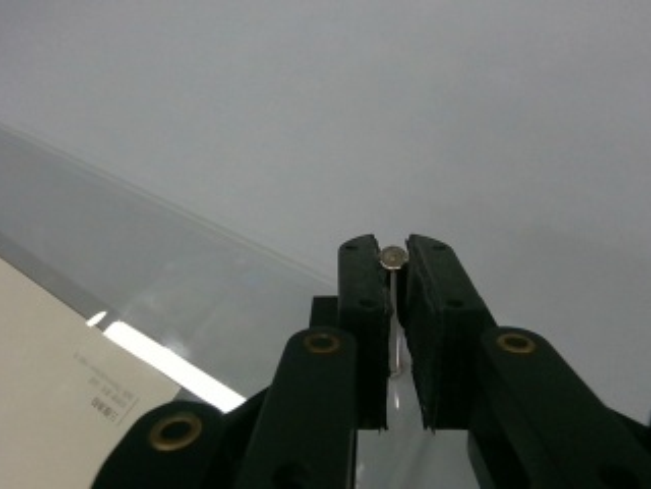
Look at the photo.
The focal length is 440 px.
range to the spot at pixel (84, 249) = 18.8 centimeters
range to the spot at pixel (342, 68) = 19.5 centimeters
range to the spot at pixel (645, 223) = 14.0 centimeters
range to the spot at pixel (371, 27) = 20.1 centimeters
